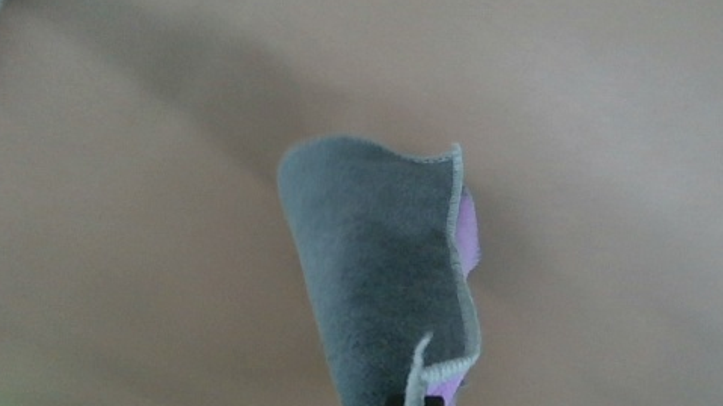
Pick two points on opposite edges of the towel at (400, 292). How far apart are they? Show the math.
Real size: about 5.2 cm
Edge pixels: (314, 313), (467, 276)
Size in the image = sqrt((467 - 314)^2 + (313 - 276)^2) = 157 px
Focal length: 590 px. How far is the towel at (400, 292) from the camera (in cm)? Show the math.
Distance = focal length * real size / size in the image = 590 * 5.2 / 157 = 19.5 cm
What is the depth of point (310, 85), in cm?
48.5
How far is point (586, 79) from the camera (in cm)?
51.9
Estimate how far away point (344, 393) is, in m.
0.17
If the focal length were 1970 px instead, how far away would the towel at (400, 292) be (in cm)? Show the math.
Distance = focal length * real size / size in the image = 1970 * 5.2 / 157 = 65.2 cm
